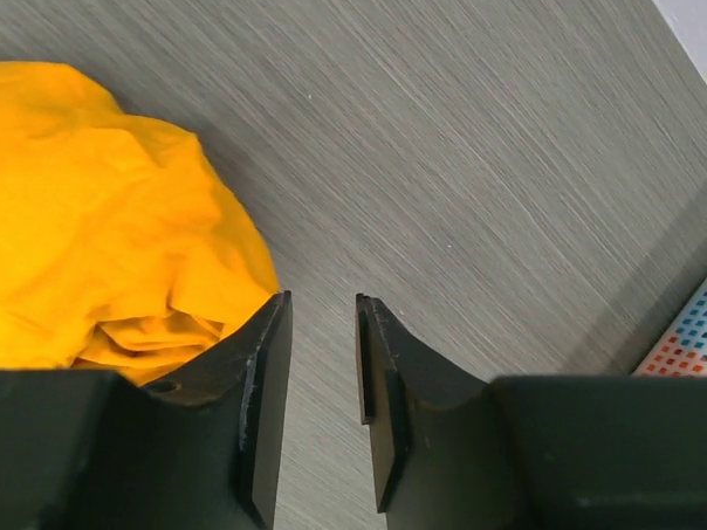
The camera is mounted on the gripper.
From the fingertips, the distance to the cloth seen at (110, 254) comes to 6 inches.
